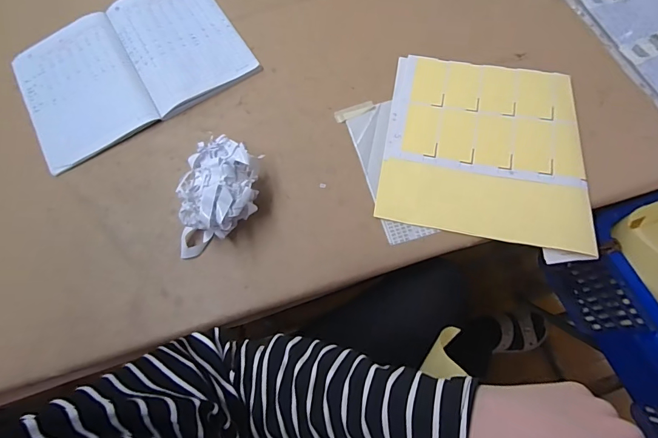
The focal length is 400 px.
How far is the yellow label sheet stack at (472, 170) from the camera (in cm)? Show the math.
Edges: (374, 208), (592, 210)
Physical span ≈ 29.6 cm
Apparent span = √((592 − 374)² + (210 − 208)²) = 218 px
Distance = focal length × physical span / apparent span = 400 × 29.6 / 218 = 54.3 cm
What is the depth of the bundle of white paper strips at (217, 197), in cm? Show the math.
Edges: (203, 142), (199, 256)
Physical span ≈ 14.3 cm
Apparent span = √((203 − 199)² + (256 − 142)²) = 114 px
Distance = focal length × physical span / apparent span = 400 × 14.3 / 114 = 50.2 cm
